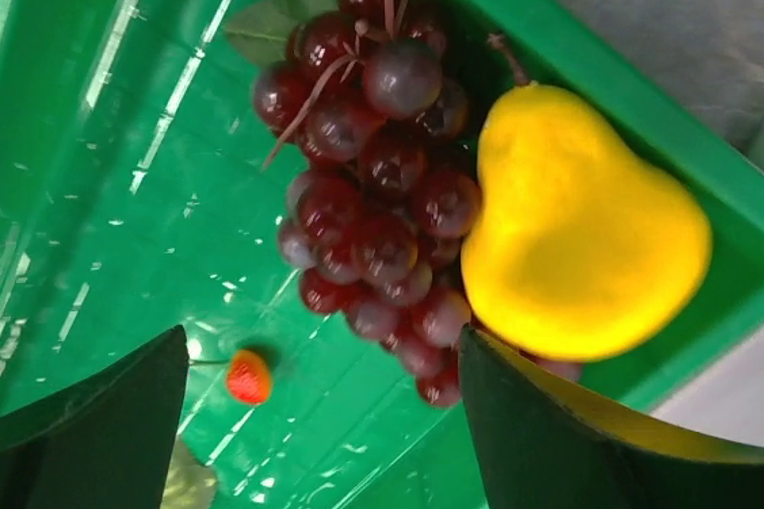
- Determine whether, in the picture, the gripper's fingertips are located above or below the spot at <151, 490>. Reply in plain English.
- In the picture, the gripper's fingertips are above the spot at <151, 490>.
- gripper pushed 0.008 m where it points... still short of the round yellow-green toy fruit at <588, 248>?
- yep
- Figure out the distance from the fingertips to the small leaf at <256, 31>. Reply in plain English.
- Distance from the fingertips to the small leaf at <256, 31>: 0.115 m.
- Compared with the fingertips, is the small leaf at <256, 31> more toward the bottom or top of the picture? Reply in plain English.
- The small leaf at <256, 31> is closer to the top edge than the fingertips.
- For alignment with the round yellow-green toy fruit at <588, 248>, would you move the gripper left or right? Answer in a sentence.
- In the photo, the round yellow-green toy fruit at <588, 248> is found to the right of the gripper.
